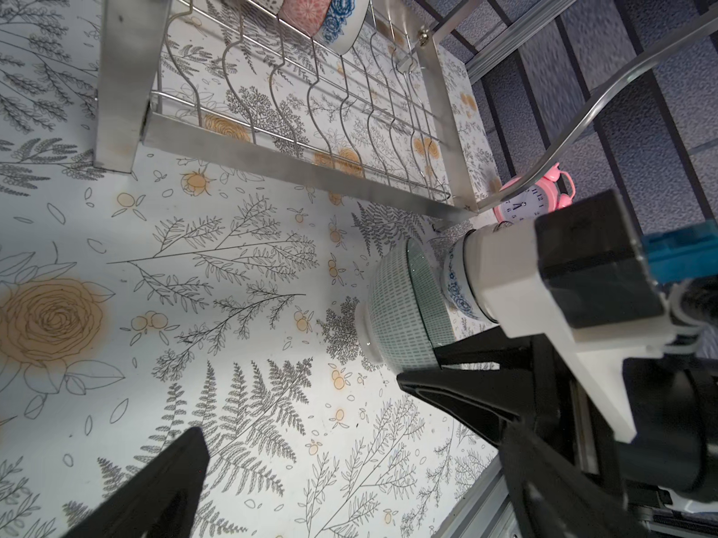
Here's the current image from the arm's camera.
Input: Find the distance between the spot at x=456, y=408 and the camera. Give it in mm. A rough figure will do.
Output: around 187 millimetres
Input: Locate a rack and estimate the distance from the camera (mm). Not visible? Then just say "n/a".
Output: x=121, y=84, 139 millimetres
Input: Please tell me the depth of the spot at x=471, y=47 as seen from the camera. Give it in mm. A rough figure will do.
Output: around 756 millimetres
